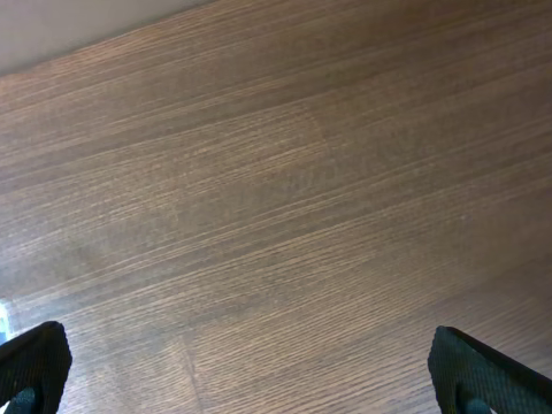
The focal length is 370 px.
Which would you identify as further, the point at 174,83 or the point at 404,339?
the point at 174,83

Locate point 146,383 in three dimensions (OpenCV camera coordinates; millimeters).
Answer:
(-97, 133, 273)

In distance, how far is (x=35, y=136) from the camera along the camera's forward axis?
12.69 inches

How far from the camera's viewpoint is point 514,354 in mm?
292

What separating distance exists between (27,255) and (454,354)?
0.32 metres

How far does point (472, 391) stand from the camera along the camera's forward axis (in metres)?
0.08

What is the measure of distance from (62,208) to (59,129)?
3.02 inches

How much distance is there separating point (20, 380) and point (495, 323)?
0.32 metres

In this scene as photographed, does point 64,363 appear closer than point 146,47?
Yes

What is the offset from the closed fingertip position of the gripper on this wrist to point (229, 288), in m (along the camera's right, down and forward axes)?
(-0.030, 0.030, 0.200)

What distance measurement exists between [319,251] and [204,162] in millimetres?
124

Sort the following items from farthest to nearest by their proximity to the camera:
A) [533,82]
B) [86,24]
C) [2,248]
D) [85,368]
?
1. [533,82]
2. [86,24]
3. [2,248]
4. [85,368]

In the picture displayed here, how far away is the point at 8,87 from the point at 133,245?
0.667 feet

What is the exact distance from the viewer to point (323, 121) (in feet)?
1.11

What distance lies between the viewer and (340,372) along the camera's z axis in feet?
0.93

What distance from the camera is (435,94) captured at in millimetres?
351

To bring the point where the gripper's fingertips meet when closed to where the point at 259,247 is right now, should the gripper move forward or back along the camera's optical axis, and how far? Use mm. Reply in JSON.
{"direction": "forward", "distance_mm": 210}

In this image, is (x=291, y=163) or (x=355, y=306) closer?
(x=355, y=306)

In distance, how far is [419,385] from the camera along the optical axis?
0.925ft

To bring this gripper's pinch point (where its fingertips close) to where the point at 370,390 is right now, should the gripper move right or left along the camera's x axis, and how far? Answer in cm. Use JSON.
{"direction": "right", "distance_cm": 7.7}

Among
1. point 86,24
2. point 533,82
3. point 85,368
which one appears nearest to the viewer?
point 85,368

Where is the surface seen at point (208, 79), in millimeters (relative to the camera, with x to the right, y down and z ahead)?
(-64, -119, 346)

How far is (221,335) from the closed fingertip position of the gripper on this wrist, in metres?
0.20

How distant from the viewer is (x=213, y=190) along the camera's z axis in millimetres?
316

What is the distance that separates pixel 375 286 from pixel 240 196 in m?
0.13

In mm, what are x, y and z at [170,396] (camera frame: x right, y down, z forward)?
(-78, 141, 271)

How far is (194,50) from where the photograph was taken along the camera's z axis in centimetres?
35.4
